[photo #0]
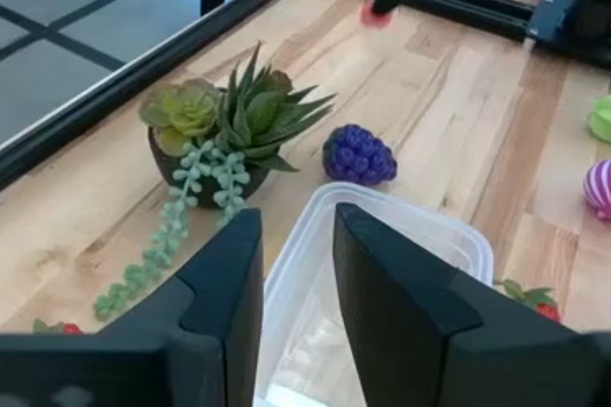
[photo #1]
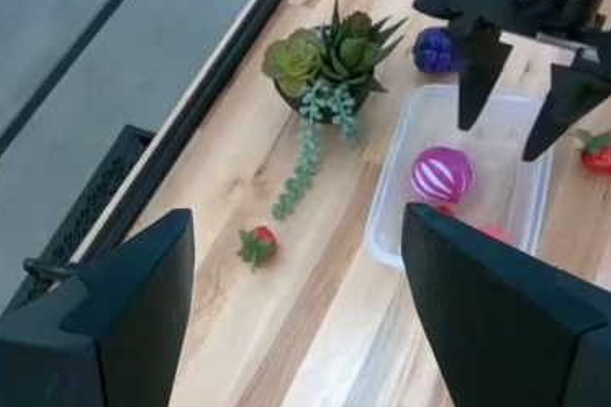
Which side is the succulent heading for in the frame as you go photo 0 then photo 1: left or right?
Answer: Right.
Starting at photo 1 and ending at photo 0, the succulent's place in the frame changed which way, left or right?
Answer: Left.
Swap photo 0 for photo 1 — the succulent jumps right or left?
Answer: Right.
